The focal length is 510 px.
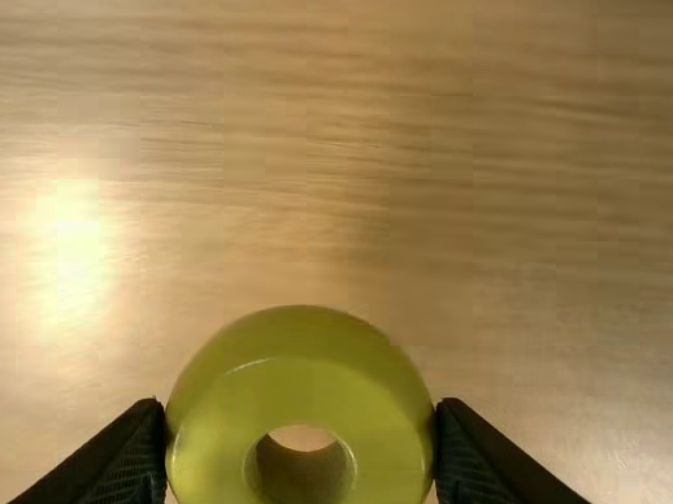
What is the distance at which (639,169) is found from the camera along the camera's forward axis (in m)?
0.149

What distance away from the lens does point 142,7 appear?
13.1 cm

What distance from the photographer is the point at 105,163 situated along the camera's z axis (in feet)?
0.466

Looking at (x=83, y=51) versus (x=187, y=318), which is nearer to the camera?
(x=83, y=51)

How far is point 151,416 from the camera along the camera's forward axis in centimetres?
8.5

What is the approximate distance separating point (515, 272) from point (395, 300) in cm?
3.7

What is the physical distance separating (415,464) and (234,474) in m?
0.030

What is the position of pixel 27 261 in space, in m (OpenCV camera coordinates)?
(-0.096, 0.003, 0.150)

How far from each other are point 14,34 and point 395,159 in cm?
11.2

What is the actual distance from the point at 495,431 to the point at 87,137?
0.129m

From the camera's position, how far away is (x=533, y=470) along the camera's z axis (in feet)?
0.219

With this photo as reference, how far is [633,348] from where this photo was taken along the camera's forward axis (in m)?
0.165

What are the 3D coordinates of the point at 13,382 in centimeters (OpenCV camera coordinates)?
(-10.9, 4.4, 16.1)

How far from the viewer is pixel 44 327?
156mm

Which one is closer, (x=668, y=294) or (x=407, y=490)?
(x=407, y=490)

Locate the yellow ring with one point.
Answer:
(303, 340)

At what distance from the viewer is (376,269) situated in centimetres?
15.4

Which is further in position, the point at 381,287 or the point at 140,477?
the point at 381,287
